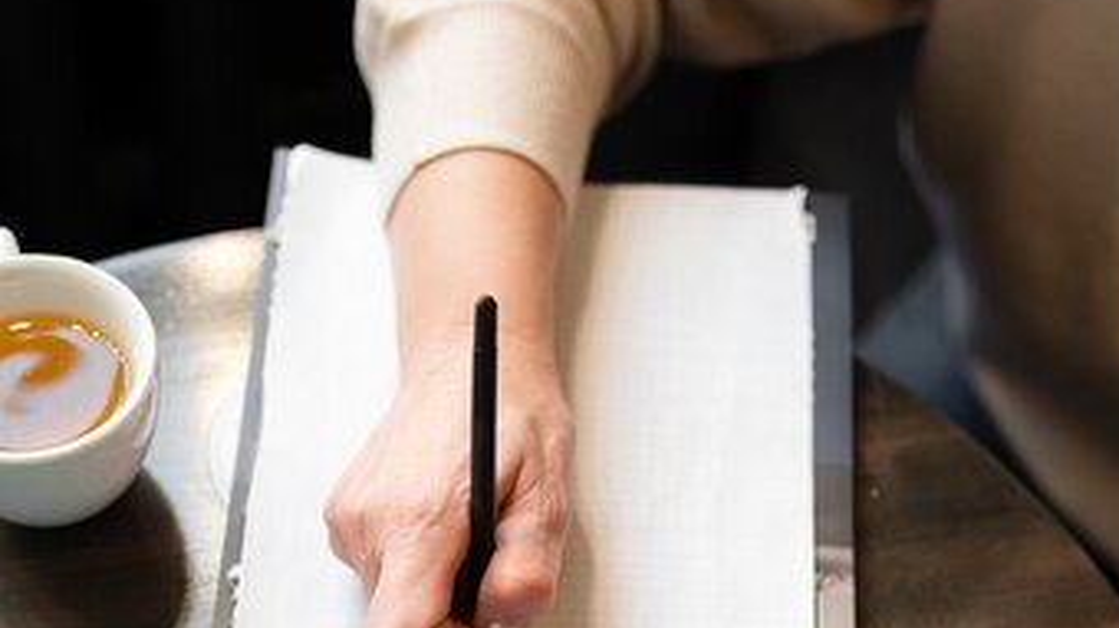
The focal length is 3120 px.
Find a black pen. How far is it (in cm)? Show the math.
Pixel: (482, 461)
Edge pixels: (468, 623), (488, 297)
Span in pixels = √((488 - 468)² + (623 - 297)²) = 327 px
Real span ≈ 9.0 cm
Depth = focal length · real span / span in pixels = 3120 · 9.0 / 327 = 85.9 cm
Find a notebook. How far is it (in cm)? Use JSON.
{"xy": [646, 586], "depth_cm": 90.3}
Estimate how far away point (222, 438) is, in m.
0.927
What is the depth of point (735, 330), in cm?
95.1
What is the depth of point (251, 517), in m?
0.903
